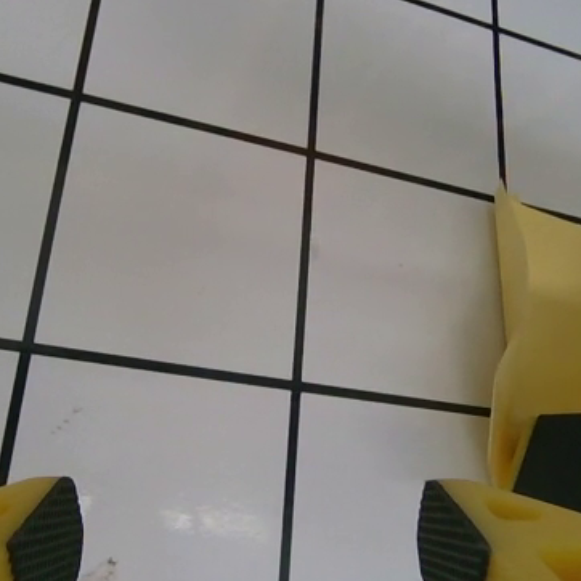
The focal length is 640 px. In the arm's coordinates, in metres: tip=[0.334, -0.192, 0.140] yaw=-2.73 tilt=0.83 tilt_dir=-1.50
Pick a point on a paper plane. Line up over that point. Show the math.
Paper plane: pixel (565, 312)
Going straight down, the gripper lands at: (113, 492)
Offset right in the picture: about 0.198 m
Offset up in the picture: about 0.076 m
Picture right, in the arm's axes = (cos(yaw), sin(yaw)) = (cos(-2.73), sin(-2.73)) = (-0.916, -0.400)
Picture up, in the arm's axes = (-sin(yaw), cos(yaw)) = (0.400, -0.916)
Move = offset right * picture right + offset up * picture up = 0.198 * (-0.916, -0.400) + 0.076 * (0.400, -0.916) = (-0.151, -0.149) m
Goal = tip + move = (0.334, -0.192) + (-0.151, -0.149) = (0.183, -0.341) m
Length of the move = sqrt((-0.151)^2 + (-0.149)^2) = 0.212 m
Lined up before moving (within 0.02 m)? 0.212 >= 0.02, so no
